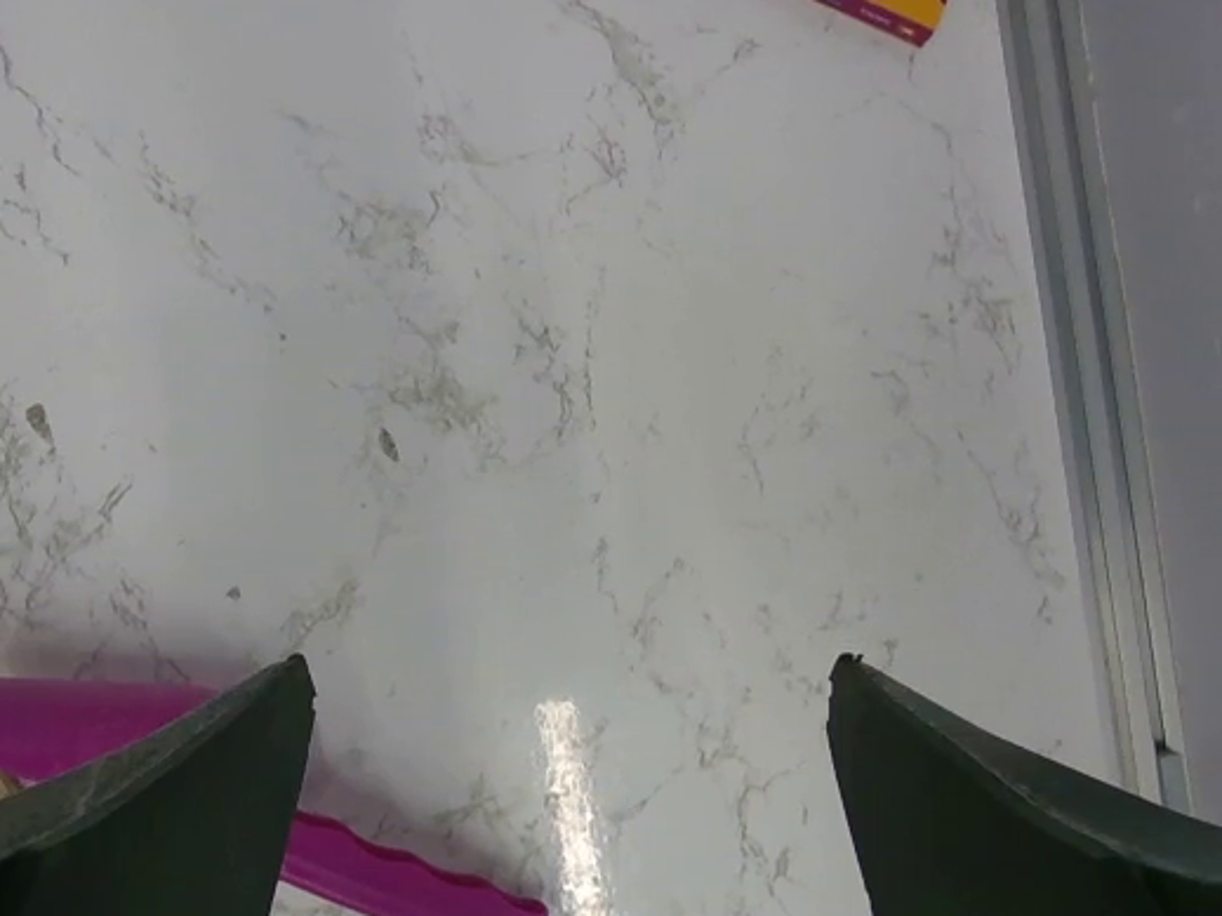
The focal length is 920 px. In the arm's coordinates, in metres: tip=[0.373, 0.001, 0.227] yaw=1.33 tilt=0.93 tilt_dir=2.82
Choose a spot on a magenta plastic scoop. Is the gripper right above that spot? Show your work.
Magenta plastic scoop: pixel (34, 728)
Going straight down, the gripper lands at: (516, 642)
Error right in the picture ≈ -0.154 m
Error up in the picture ≈ -0.024 m
Picture right, in the arm's axes = (cos(yaw), sin(yaw)) = (cos(1.33), sin(1.33)) = (0.238, 0.971)
Picture up, in the arm's axes = (-sin(yaw), cos(yaw)) = (-0.971, 0.238)
Move = error right * picture right + error up * picture up = -0.154 * (0.238, 0.971) + (-0.024) * (-0.971, 0.238) = (-0.013, -0.155) m
Goal = tip + move = (0.373, 0.001) + (-0.013, -0.155) = (0.360, -0.154) m
Length of the move = sqrt((-0.013)^2 + (-0.155)^2) = 0.156 m
Lined up (within 0.02 m)? 0.156 >= 0.02, so no
